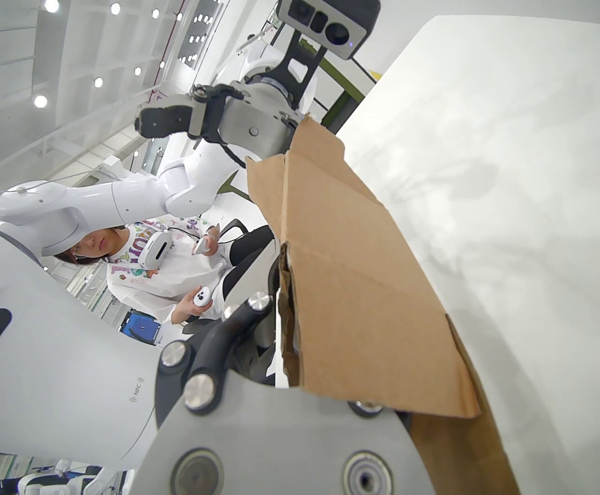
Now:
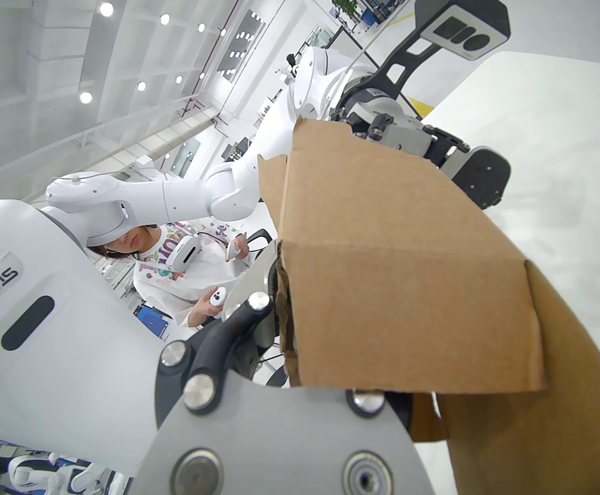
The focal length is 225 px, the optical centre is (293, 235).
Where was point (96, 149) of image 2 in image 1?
[59, 155]
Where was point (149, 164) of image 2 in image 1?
[117, 164]
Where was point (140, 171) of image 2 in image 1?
[109, 172]
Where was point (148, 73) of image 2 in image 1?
[104, 67]
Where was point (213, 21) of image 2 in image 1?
[167, 6]
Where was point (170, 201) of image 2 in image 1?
[121, 203]
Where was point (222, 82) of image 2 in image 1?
[184, 70]
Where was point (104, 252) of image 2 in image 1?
[73, 259]
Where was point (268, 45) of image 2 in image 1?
[228, 26]
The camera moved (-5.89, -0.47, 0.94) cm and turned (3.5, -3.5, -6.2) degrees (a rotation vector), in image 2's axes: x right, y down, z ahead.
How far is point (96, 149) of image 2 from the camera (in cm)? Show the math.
In image 1: (59, 155)
Lens distortion: too large to triangulate
Estimated depth ≈ 430.9 cm
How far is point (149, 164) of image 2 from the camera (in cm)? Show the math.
In image 1: (117, 164)
Lens distortion: too large to triangulate
Estimated depth ≈ 472.6 cm
